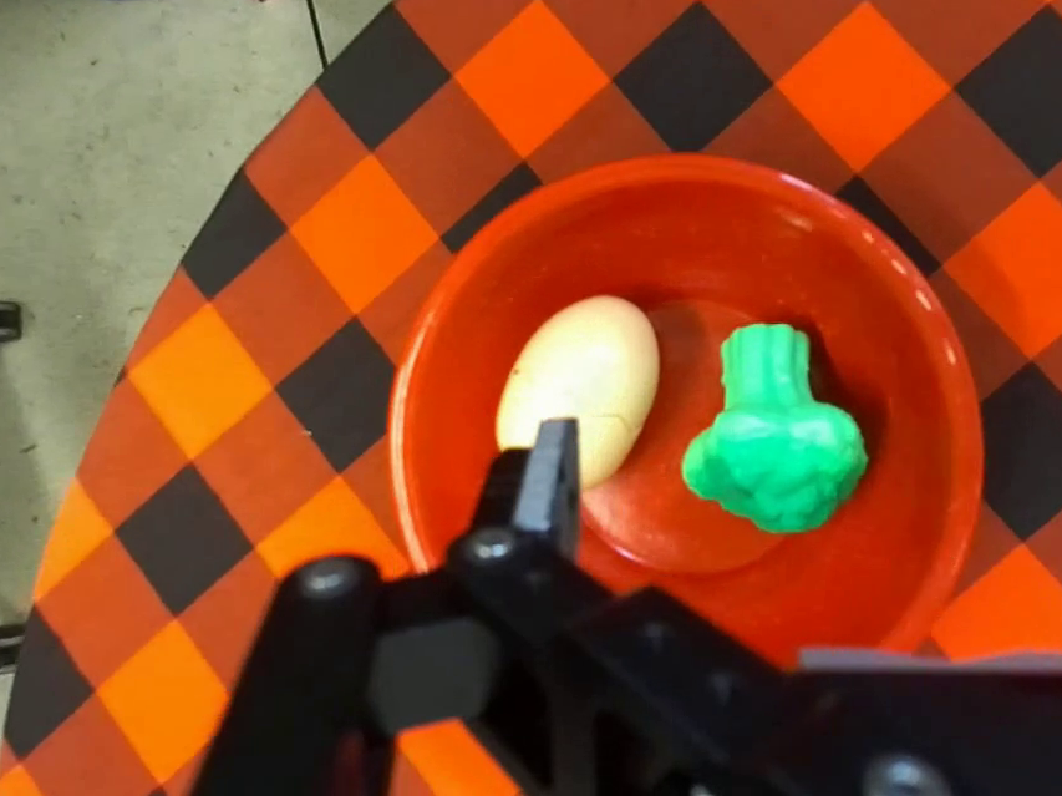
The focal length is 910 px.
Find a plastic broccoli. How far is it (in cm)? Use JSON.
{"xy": [777, 461], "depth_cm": 24.4}
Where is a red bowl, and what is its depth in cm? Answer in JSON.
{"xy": [694, 233], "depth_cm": 27.3}
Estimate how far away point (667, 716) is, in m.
0.08
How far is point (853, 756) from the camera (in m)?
0.07
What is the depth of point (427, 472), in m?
0.27
